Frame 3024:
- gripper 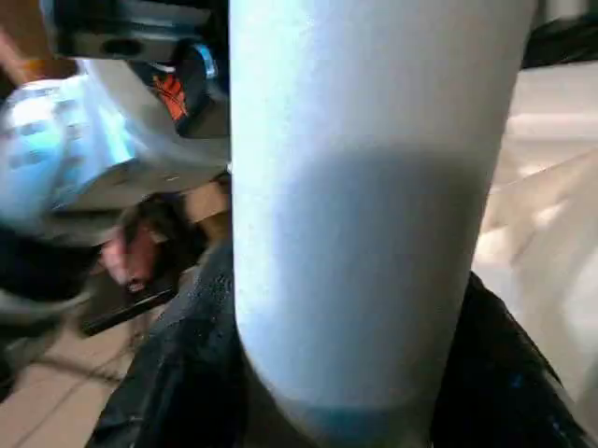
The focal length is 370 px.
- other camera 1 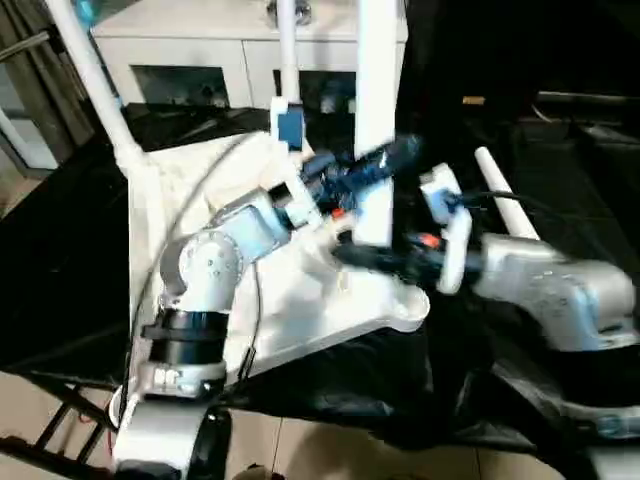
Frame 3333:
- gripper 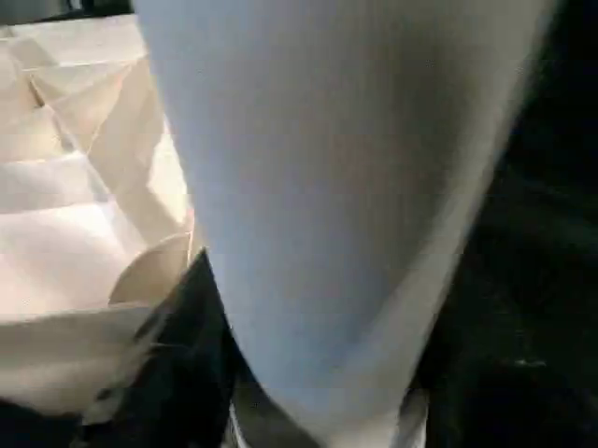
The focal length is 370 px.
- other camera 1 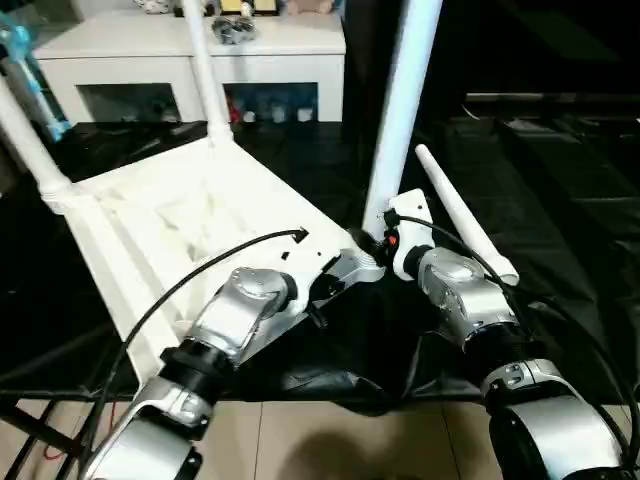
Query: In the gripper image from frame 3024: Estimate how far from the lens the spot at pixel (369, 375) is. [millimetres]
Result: ~64 millimeters.
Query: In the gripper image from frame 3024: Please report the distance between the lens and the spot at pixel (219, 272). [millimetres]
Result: ~81 millimeters.
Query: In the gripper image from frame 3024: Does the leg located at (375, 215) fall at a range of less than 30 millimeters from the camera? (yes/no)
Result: No.
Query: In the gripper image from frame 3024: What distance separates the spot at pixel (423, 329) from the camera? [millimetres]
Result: ~63 millimeters.
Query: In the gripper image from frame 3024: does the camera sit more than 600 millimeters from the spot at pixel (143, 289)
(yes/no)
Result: Yes.
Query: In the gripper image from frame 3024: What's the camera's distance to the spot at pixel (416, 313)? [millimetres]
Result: ~61 millimeters.
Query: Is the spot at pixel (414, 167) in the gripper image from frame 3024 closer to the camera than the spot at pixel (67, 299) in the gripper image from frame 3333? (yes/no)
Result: Yes.
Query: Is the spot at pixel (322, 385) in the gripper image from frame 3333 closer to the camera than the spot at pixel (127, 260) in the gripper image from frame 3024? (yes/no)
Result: Yes.
